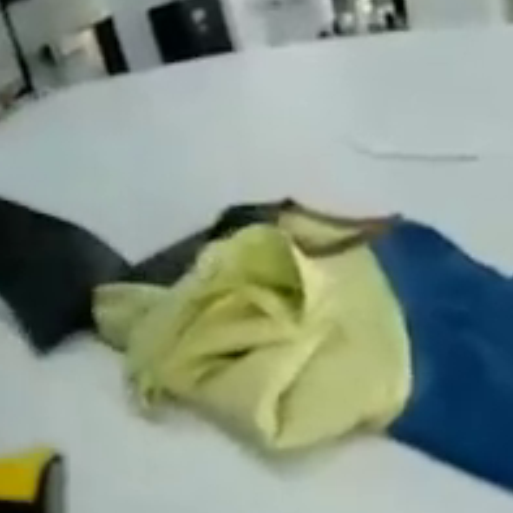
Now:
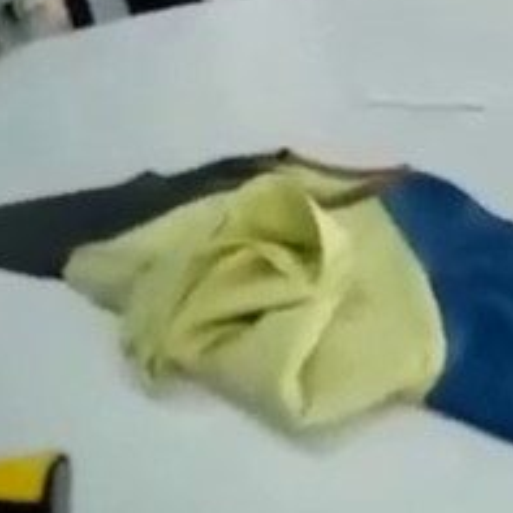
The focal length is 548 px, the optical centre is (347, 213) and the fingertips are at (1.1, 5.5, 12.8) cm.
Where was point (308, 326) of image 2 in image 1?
[288, 362]
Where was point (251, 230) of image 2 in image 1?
[244, 275]
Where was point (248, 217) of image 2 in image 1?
[241, 264]
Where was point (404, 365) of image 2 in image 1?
[371, 398]
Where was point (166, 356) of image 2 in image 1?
[163, 387]
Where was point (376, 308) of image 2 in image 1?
[353, 346]
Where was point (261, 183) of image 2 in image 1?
[252, 233]
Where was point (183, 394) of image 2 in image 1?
[176, 420]
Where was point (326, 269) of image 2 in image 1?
[309, 311]
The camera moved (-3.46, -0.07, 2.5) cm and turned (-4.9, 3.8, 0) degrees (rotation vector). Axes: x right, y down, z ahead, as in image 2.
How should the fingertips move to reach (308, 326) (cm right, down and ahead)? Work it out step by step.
In image 1: (288, 362)
Lens distortion: small
Corrected for the turn = (288, 362) rotated by (4.9, -3.8, 0) degrees = (252, 314)
Shift in x = 252 - 308 = -56 px
Pixels from centre = 252 - 347 = -95 px
Depth = (focal length · move right - pixels from centre · move ahead) / shift = (548 · (-3.46) - (-95) · 2.5) / (-56) = (-1896.08 - (-237.5)) / (-56) = -1658.58 / (-56) = 29.6 cm
Right of the camera = (x - centre x) · depth / focal length = (308 - 347) · 29.6 / 548 = -2.1 cm
Down from the camera = (y - centre y) · depth / focal length = (326 - 213) · 29.6 / 548 = 6.1 cm
Offset = (right, down, depth) - fingertips = (-2.1, 6.1, 29.6) - (1.1, 5.5, 12.8) = (-3.2, 0.6, 16.8) cm
If I closed now, would that point be between the fingertips? no
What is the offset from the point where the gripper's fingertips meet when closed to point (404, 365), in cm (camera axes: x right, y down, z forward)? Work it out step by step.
In image 1: (371, 398)
Lens distortion: small
Corrected for the turn = (371, 398) rotated by (4.9, -3.8, 0) degrees = (334, 347)
Shift in x = 334 - 404 = -70 px
Pixels from centre = 334 - 347 = -13 px
Depth = (focal length · move right - pixels from centre · move ahead) / shift = (548 · (-3.46) - (-13) · 2.5) / (-70) = (-1896.08 - (-32.5)) / (-70) = -1863.58 / (-70) = 26.6 cm
Right of the camera ≈ 2.9 cm
Down from the camera ≈ 7.7 cm
Offset = (right, down, depth) - fingertips = (2.9, 7.7, 26.6) - (1.1, 5.5, 12.8) = (1.8, 2.2, 13.8) cm
If I closed now, would that point be between the fingertips? no
